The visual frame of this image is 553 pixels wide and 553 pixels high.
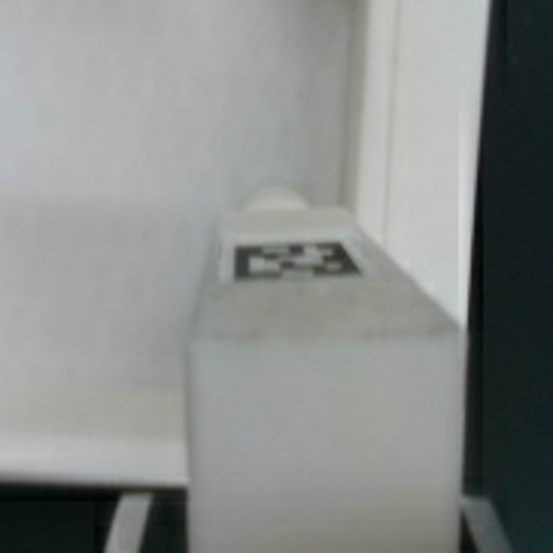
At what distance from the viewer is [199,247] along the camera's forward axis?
143 millimetres

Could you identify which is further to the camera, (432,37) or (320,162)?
(320,162)

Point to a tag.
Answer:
(296, 256)

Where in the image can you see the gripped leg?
[320, 445]

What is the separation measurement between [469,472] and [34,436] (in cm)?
12.9

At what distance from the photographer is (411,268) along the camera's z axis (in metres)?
0.118

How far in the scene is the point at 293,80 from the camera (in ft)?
0.454

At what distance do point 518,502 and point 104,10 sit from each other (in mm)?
151

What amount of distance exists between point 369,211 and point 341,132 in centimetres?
2.6

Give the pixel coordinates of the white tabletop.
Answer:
[92,217]

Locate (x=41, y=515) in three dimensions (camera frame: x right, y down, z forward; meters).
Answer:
(-0.075, 0.043, 0.153)

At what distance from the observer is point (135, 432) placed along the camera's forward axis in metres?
0.137

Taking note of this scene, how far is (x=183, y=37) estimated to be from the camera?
139 mm

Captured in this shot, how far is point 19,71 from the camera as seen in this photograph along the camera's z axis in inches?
5.53

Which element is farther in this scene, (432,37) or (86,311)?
(86,311)

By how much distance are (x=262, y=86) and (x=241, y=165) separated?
0.014 m

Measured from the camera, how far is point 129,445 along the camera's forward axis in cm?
13.4

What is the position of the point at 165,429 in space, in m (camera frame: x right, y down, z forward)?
(-0.032, 0.025, 0.139)

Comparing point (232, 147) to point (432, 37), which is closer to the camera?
point (432, 37)

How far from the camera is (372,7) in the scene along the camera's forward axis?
0.113m
